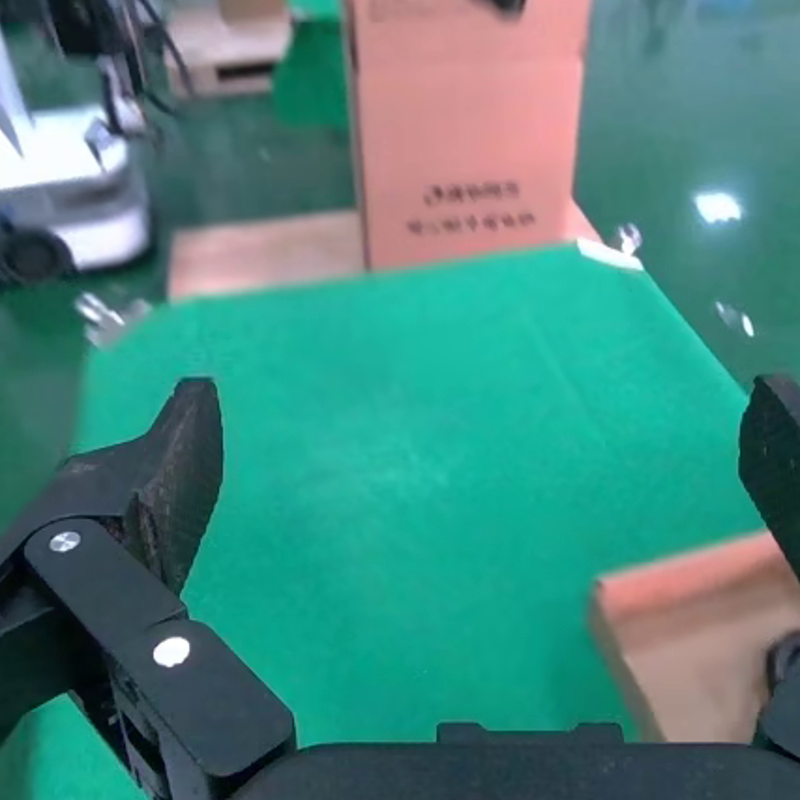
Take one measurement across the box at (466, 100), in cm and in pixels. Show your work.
Actual size: about 41.6 cm
Edge pixels: (352, 109), (581, 93)
Size in pixels = sqrt((581 - 352)^2 + (109 - 93)^2) = 230 px
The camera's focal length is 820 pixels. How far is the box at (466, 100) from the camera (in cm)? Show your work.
Depth = focal length * actual size / size in pixels = 820 * 41.6 / 230 = 148.3 cm
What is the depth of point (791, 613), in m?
0.56
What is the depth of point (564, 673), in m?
0.53
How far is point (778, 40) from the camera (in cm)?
319.9
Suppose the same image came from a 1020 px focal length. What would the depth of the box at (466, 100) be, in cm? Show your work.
Depth = focal length * actual size / size in pixels = 1020 * 41.6 / 230 = 184.5 cm
